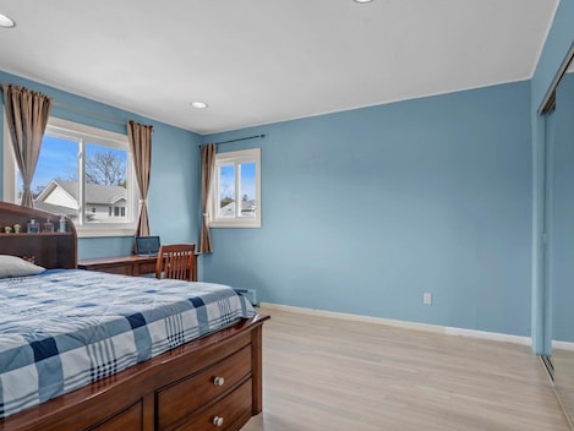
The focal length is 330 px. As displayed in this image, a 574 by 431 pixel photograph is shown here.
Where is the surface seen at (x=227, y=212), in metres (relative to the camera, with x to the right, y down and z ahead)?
(-0.85, -0.04, 4.97)

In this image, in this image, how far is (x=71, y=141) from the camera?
3.73 metres

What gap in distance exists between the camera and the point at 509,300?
288 cm

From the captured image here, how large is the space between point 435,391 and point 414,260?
4.99 ft

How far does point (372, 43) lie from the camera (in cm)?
246

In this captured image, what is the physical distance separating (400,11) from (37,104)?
3247 millimetres

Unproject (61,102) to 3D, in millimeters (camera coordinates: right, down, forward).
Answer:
(-2205, -1117, 3548)

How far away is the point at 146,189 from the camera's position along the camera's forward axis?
4.21m

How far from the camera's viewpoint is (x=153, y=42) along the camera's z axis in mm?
2608

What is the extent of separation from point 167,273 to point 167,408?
2110 mm

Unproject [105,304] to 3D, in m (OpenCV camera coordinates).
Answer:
(-0.83, 0.42, 1.60)

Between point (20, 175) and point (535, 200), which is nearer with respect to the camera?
point (535, 200)

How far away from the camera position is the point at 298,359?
8.98 ft

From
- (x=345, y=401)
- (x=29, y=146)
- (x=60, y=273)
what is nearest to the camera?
(x=345, y=401)

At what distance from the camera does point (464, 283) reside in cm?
311

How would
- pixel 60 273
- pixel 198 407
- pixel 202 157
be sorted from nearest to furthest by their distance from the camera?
pixel 198 407 < pixel 60 273 < pixel 202 157

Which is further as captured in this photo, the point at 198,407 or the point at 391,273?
the point at 391,273

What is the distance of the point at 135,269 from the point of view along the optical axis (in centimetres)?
357

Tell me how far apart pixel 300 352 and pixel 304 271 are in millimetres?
1360

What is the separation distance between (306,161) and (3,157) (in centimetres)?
290

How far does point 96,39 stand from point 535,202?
3.77 m

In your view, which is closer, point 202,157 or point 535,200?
point 535,200

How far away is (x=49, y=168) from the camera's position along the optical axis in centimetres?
354
